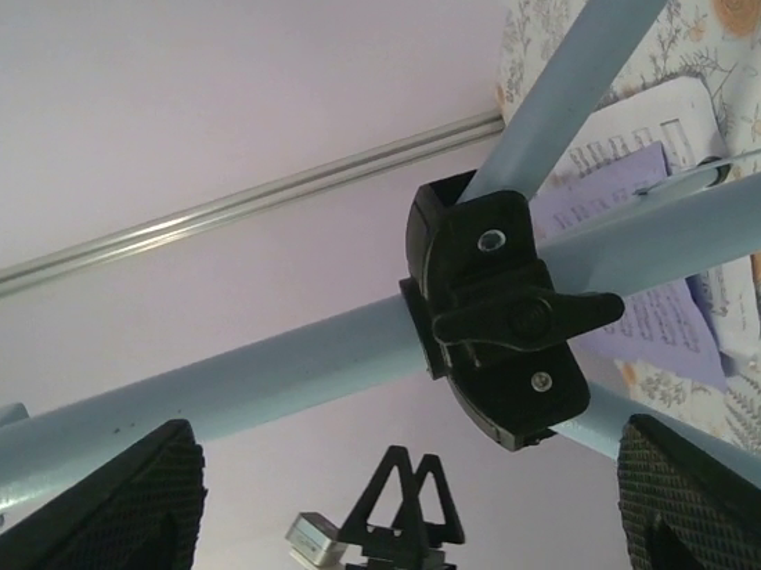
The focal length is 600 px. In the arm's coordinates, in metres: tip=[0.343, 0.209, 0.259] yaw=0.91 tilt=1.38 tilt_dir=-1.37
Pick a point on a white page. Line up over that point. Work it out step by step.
White page: pixel (667, 114)
Spot straight below the gripper: right of the image
Gap right in the image ≈ -0.164 m
Gap up in the image ≈ -0.306 m
Image right, in the arm's axes = (cos(yaw), sin(yaw)) = (cos(0.91), sin(0.91)) = (0.614, 0.790)
Image up, in the arm's axes = (-sin(yaw), cos(yaw)) = (-0.790, 0.614)
Move = gap right × image right + gap up × image up = -0.164 × (0.614, 0.790) + (-0.306) × (-0.790, 0.614) = (0.141, -0.317) m
Goal = tip + move = (0.343, 0.209) + (0.141, -0.317) = (0.484, -0.108) m
Length of the move = √(0.141² + (-0.317)²) = 0.347 m
Lined up already (within 0.02 m)? 0.347 ≥ 0.02, so no
